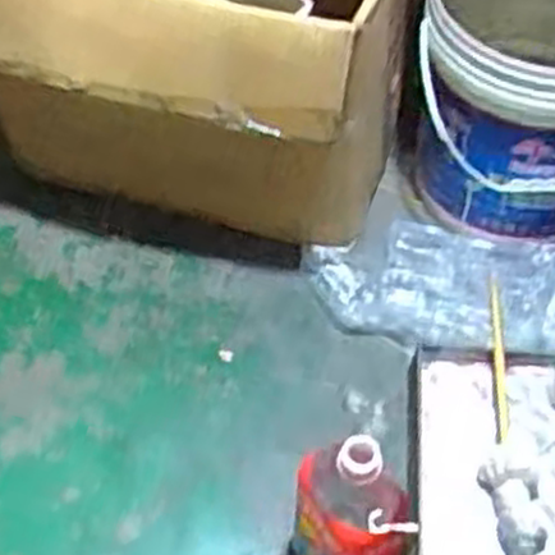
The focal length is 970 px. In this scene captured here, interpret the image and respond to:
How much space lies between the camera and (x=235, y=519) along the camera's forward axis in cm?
94.1

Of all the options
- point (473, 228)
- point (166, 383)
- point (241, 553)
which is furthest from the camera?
point (473, 228)

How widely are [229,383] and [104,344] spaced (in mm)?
143

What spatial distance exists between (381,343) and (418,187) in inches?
8.05

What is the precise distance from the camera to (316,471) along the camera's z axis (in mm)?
773

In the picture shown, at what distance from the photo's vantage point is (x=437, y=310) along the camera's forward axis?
1.043 metres

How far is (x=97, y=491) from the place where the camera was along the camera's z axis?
959 millimetres

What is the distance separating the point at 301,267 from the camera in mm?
1132

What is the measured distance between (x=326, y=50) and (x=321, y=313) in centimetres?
33.5

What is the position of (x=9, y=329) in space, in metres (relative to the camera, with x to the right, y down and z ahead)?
(-0.295, 0.057, 1.071)

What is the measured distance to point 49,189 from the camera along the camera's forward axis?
4.110 ft

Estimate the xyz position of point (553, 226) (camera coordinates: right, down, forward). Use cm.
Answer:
(32.0, -5.9, 112.9)

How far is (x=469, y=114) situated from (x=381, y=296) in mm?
222

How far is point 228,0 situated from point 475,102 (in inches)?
11.19

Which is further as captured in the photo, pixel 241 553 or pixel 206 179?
pixel 206 179

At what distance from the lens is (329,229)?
111.6 centimetres

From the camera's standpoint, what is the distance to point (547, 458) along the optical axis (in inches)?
27.20

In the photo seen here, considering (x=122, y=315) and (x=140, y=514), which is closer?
(x=140, y=514)

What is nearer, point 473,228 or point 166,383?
point 166,383

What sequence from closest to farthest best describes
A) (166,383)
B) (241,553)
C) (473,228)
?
(241,553) → (166,383) → (473,228)

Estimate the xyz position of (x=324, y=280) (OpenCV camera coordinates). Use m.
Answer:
(0.054, 0.004, 1.119)

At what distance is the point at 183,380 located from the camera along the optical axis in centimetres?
103.7

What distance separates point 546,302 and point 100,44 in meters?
0.521
